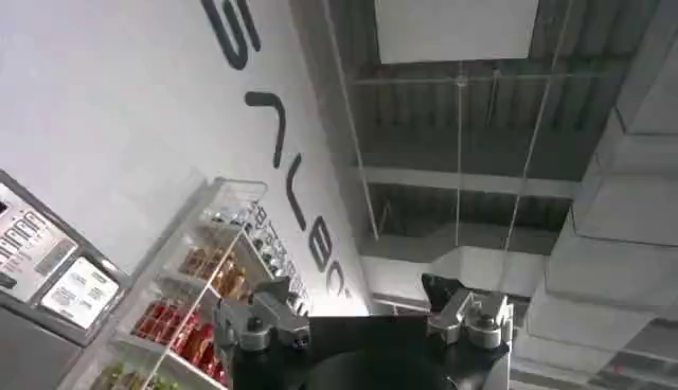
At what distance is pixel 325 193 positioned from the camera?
379.3 cm

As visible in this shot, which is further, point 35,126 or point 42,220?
point 35,126

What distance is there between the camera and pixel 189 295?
1639 millimetres

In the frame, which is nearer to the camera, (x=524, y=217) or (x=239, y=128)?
(x=239, y=128)

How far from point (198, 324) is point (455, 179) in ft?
9.590

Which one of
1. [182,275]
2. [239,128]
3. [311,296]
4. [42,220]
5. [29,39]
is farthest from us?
[311,296]

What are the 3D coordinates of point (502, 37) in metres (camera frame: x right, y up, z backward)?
(1.181, 1.214, -2.574)

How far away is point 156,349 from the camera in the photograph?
1365mm

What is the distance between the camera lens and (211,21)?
189.4 centimetres

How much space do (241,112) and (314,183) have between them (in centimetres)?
132.2

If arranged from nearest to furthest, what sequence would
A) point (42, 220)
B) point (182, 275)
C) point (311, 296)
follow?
point (42, 220) < point (182, 275) < point (311, 296)

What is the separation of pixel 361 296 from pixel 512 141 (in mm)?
3397

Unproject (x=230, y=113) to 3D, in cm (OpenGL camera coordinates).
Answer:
(-69.7, 54.4, -216.6)

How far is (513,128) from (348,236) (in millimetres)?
2378

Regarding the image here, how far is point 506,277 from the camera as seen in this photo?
5279mm

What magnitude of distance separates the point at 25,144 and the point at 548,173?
3.811 metres

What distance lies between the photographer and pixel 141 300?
5.394 feet

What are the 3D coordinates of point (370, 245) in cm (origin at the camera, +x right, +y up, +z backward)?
(41.5, -65.9, -536.1)

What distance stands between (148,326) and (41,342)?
120.8cm

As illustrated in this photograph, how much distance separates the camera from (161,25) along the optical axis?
1.620 meters

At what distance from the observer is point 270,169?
2701 mm

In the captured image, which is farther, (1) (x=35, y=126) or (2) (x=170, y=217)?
(2) (x=170, y=217)

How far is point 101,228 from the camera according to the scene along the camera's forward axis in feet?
4.941
